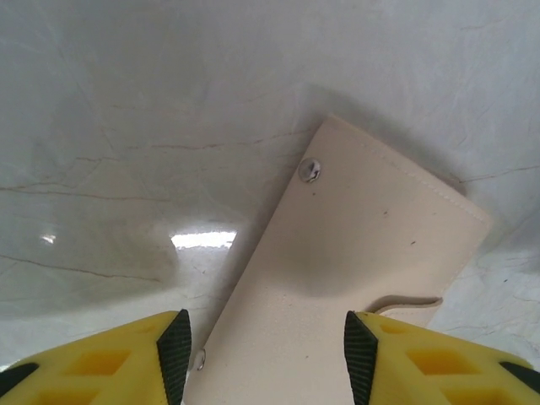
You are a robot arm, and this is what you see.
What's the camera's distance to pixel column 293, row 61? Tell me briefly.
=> Somewhere near 8.8cm.
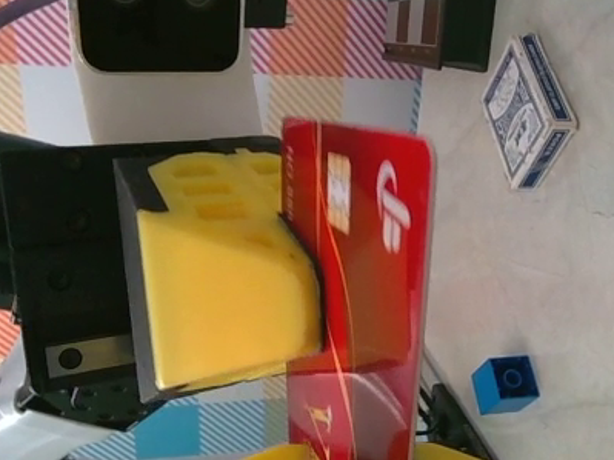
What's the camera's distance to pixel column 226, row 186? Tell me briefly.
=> Somewhere near 12.9cm.
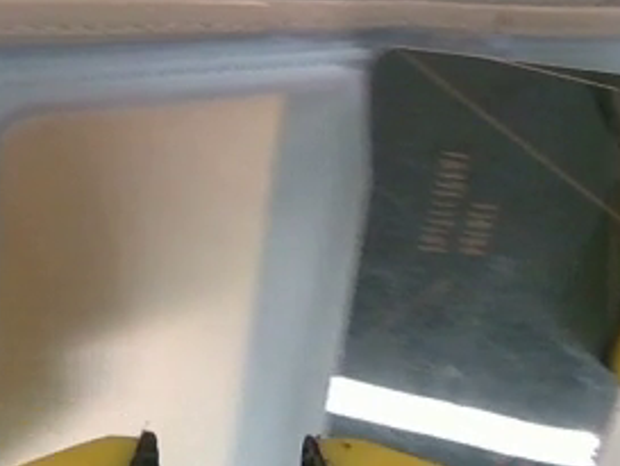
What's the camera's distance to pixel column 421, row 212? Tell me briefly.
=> Somewhere near 12.5cm.
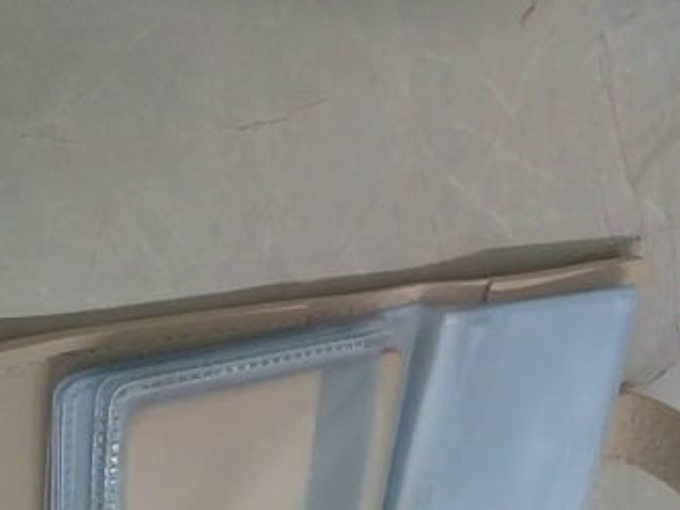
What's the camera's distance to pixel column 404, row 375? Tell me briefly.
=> Somewhere near 16.0cm.
